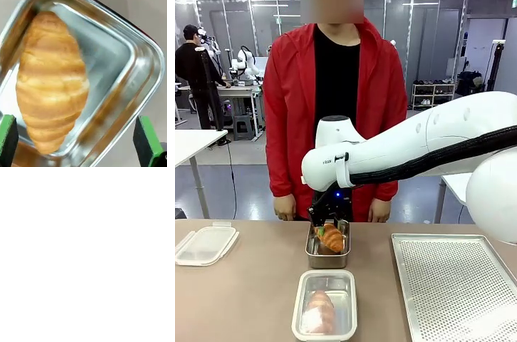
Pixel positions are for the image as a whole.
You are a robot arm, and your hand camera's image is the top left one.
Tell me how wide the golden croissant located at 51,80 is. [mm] Roughly 65 mm.
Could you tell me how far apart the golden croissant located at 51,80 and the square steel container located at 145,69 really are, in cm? Roughly 8.4 cm.
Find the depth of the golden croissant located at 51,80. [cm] Roughly 17.1 cm.
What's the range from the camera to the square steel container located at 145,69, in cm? Roughly 18.3 cm.
